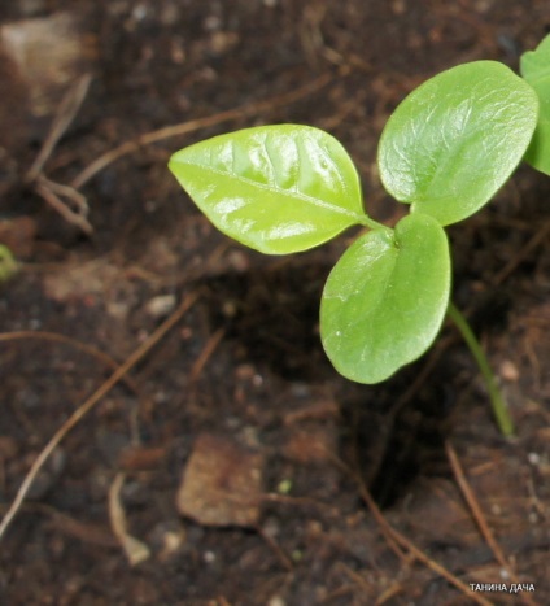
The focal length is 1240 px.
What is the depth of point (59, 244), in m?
0.23
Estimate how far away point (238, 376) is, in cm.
21.0
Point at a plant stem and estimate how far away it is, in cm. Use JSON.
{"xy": [484, 370], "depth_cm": 18.3}
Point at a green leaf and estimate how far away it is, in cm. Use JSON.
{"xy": [273, 187], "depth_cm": 15.9}
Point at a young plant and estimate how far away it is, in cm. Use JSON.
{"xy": [330, 201], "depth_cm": 15.9}
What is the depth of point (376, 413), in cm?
20.1
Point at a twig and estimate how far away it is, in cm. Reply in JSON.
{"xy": [196, 126], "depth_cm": 23.8}
